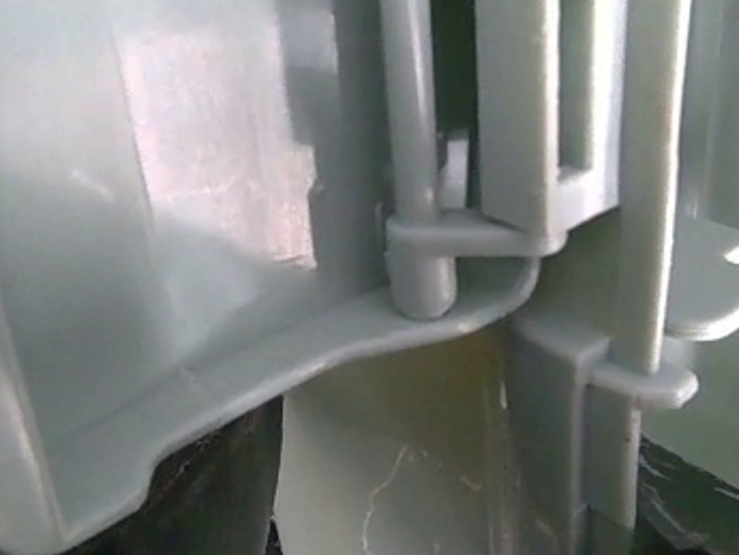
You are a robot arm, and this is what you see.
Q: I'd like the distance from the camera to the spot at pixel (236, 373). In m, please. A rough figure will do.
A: Roughly 0.08m
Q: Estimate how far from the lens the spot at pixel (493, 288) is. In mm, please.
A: Roughly 82mm
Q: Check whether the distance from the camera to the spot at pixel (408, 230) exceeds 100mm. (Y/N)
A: N
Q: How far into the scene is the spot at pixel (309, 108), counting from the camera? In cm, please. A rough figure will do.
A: Roughly 8cm
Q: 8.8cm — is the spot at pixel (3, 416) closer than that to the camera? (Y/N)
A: Y
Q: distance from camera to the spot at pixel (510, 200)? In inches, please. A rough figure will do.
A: Roughly 3in
